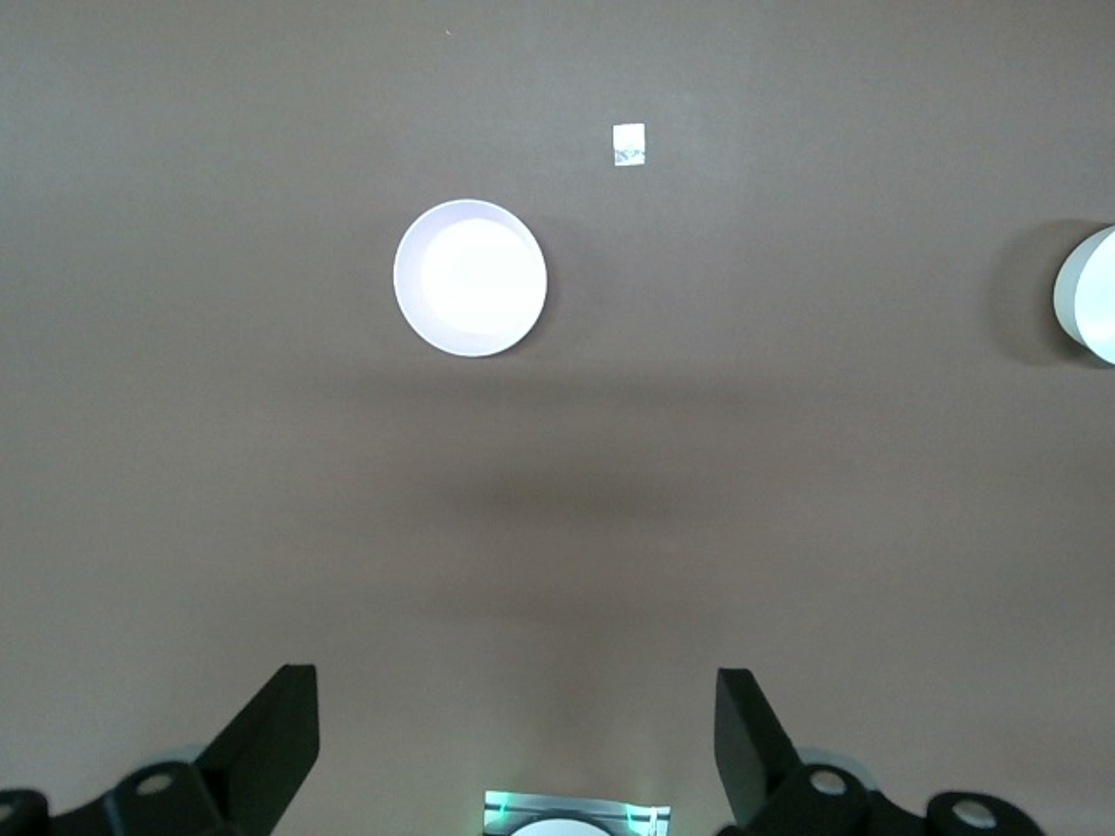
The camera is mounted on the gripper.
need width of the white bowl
I'd say 4.9 inches.
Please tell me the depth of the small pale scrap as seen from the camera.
Estimated at 21.0 inches.
